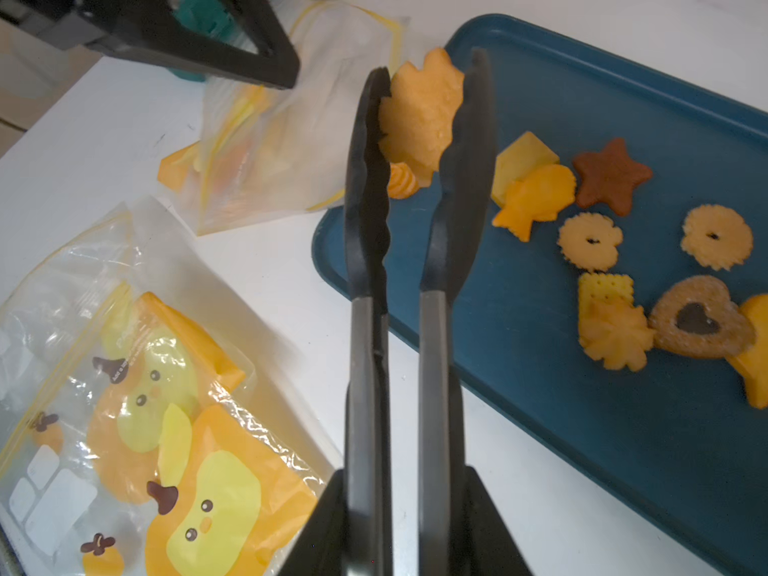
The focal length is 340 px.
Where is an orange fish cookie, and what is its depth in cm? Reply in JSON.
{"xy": [540, 196], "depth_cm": 24.4}
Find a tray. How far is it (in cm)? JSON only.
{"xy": [755, 483], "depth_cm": 19.8}
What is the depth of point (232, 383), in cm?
22.4
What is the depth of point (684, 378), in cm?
21.7
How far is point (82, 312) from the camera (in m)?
0.25
